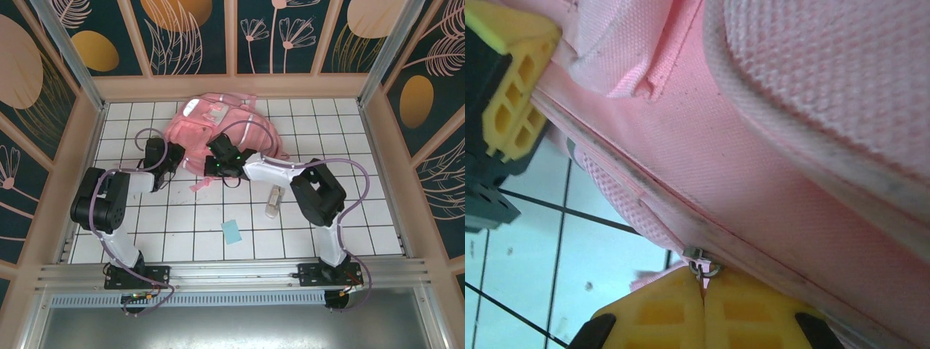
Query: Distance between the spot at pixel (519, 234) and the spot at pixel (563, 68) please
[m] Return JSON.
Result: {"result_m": 0.180}
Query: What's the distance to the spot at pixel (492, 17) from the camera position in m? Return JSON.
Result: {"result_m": 0.114}
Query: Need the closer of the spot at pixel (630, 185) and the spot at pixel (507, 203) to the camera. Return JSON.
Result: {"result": "spot at pixel (630, 185)"}
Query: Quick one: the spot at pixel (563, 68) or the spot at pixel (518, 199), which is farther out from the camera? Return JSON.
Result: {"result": "spot at pixel (518, 199)"}
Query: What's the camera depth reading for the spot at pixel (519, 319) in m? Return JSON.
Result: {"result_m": 0.242}
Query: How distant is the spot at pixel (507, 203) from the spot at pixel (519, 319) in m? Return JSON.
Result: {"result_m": 0.151}
